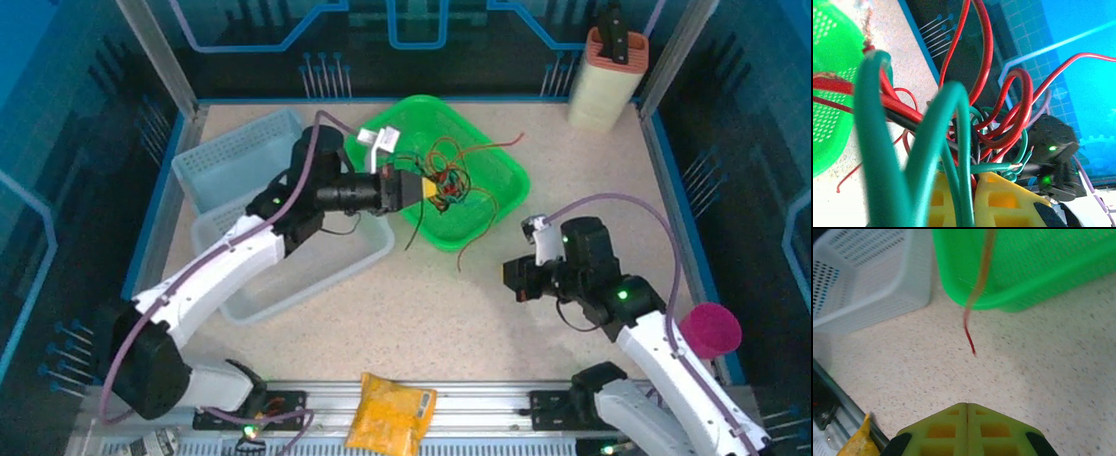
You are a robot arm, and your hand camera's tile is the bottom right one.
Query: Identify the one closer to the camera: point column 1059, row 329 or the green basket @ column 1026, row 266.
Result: Point column 1059, row 329.
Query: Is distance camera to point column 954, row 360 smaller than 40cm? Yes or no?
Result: Yes.
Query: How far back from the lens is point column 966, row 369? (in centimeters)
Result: Looks like 27.9cm.
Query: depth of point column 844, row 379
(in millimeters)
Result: Depth: 418mm.
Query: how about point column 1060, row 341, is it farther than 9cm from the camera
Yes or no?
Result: Yes.
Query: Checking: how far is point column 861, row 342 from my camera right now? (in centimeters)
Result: Roughly 42.8cm.
